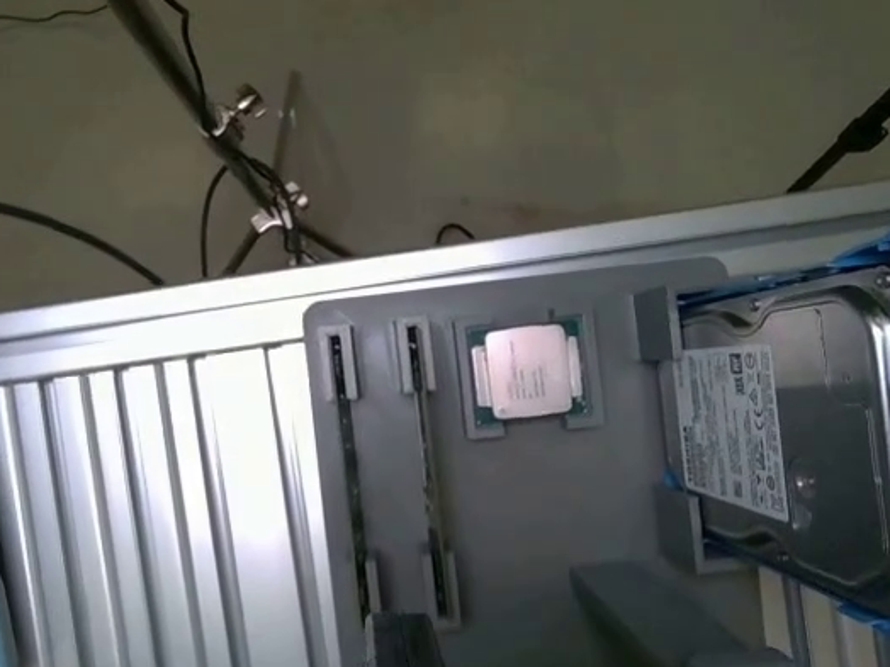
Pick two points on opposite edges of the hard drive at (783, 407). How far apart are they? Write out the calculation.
Physical size ≈ 10.1 cm
Edges: (783, 287), (783, 571)
Size in the image = 571 - 287 = 284 px
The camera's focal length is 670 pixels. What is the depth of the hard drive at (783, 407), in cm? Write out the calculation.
Distance = focal length × physical size / size in the image = 670 × 10.1 / 284 = 23.8 cm
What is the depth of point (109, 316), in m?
0.342
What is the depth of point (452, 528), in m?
0.327
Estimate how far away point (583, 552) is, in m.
0.324
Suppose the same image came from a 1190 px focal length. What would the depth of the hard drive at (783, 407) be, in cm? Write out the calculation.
Distance = focal length × physical size / size in the image = 1190 × 10.1 / 284 = 42.3 cm
